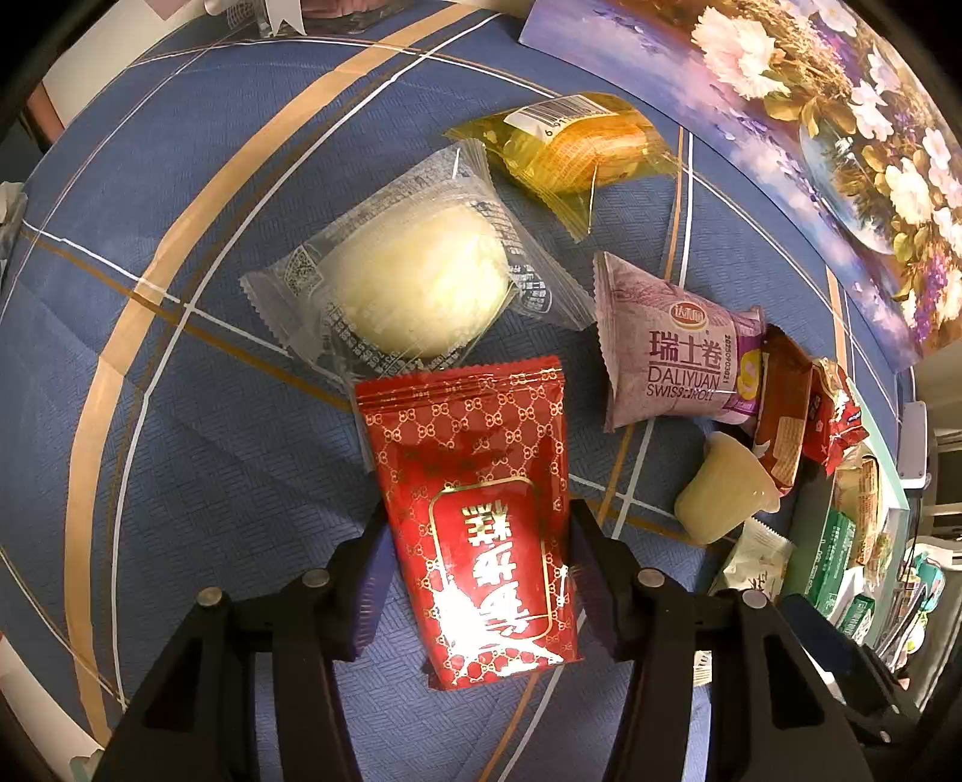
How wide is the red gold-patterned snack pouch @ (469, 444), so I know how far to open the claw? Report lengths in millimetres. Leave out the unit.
53

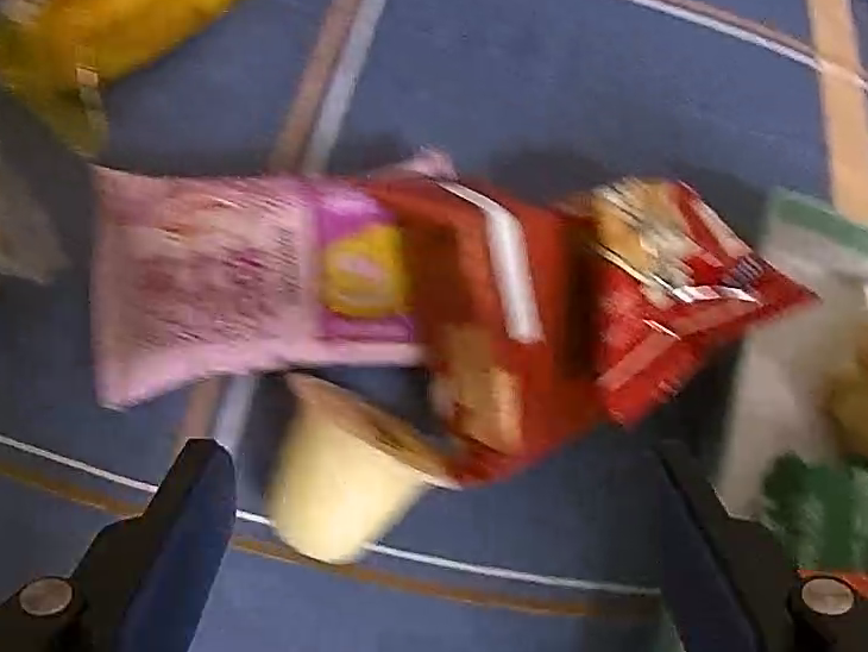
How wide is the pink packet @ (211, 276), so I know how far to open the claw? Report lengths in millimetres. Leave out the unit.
50

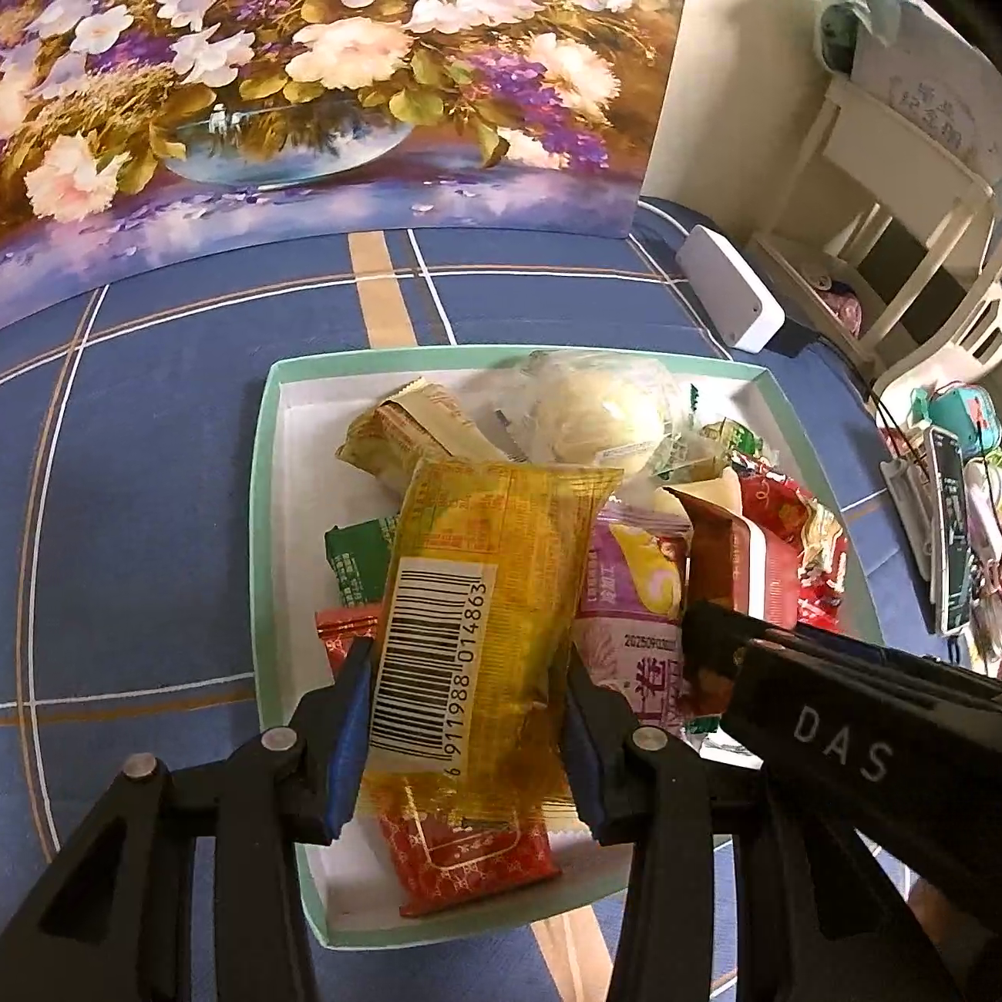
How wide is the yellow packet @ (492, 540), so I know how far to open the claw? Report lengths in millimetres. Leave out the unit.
43

